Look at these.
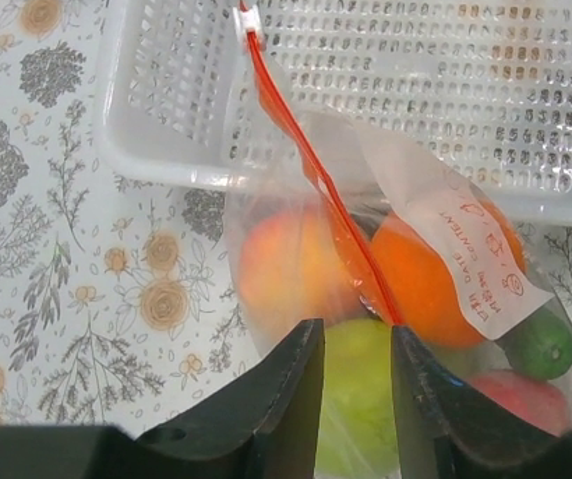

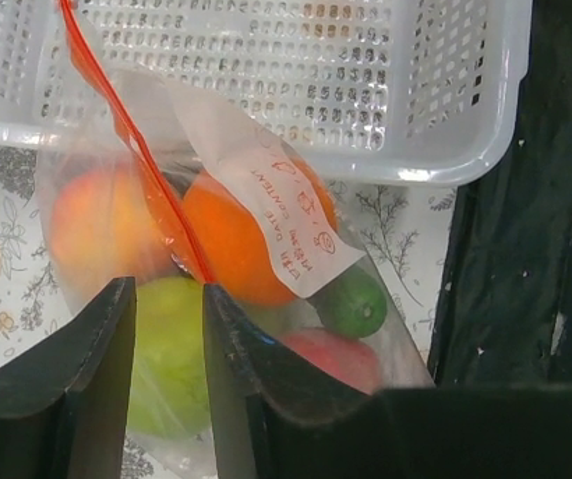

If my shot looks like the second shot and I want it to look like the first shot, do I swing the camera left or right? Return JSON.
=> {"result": "left"}
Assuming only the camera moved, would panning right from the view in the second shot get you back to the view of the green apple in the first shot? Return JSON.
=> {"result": "no"}
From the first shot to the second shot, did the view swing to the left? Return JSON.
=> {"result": "no"}
